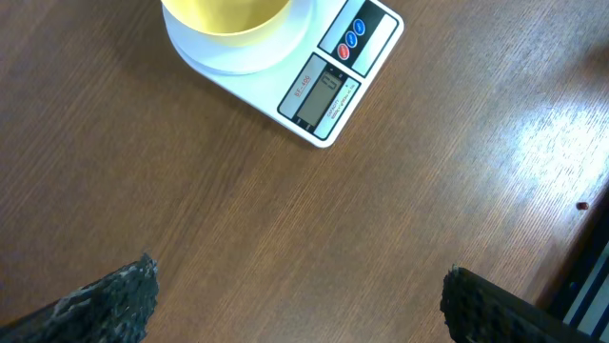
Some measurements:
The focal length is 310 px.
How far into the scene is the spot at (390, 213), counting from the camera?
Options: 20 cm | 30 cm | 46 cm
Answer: 30 cm
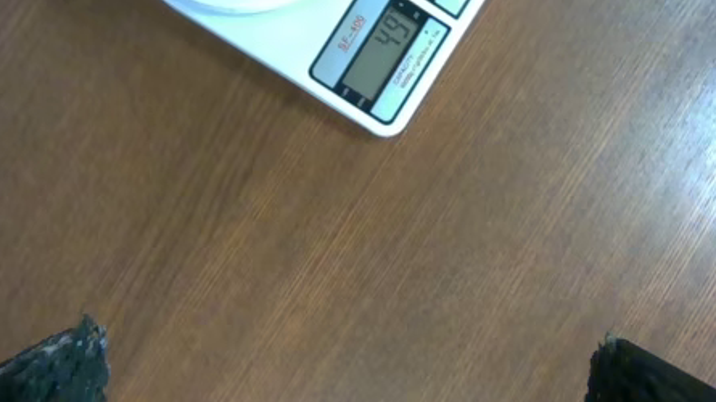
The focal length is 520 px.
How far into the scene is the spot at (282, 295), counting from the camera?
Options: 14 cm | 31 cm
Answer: 31 cm
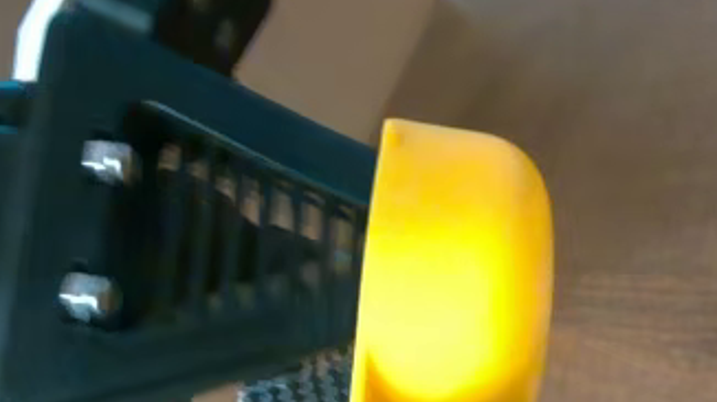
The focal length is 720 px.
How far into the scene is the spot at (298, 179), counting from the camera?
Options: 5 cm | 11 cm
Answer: 11 cm
